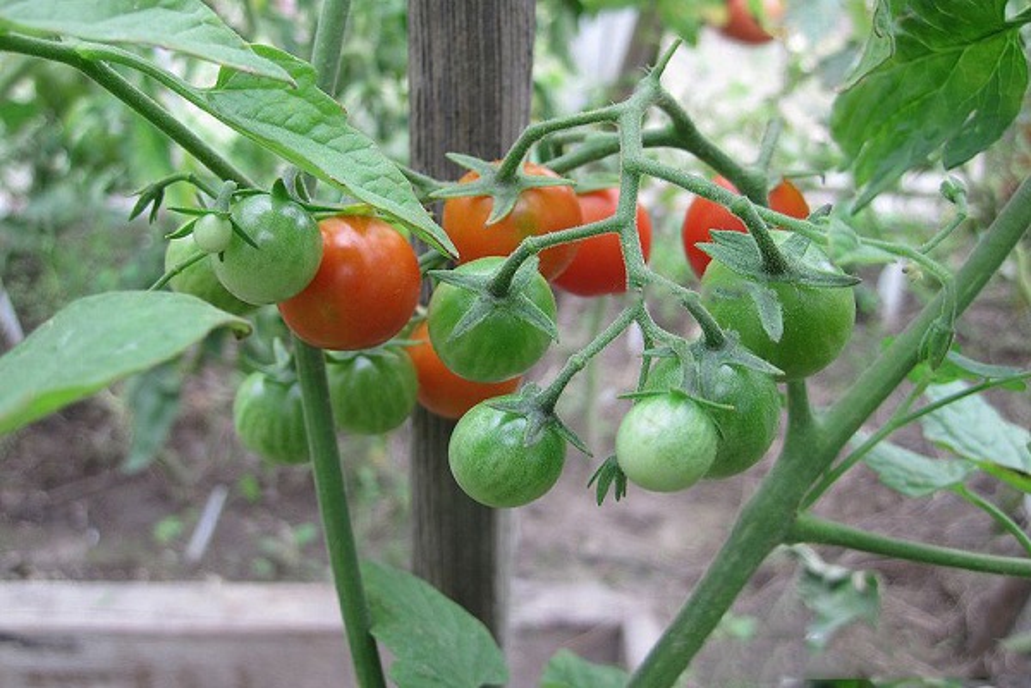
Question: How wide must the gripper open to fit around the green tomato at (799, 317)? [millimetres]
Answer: 31 millimetres.

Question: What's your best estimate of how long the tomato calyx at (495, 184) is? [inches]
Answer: 1.2 inches.

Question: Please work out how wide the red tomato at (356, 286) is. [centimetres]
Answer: 3.0 centimetres.

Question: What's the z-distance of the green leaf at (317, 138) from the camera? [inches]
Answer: 11.2 inches.

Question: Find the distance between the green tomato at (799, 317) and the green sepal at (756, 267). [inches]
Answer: 0.5 inches.

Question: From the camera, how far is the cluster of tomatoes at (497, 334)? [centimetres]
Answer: 29.8 centimetres.

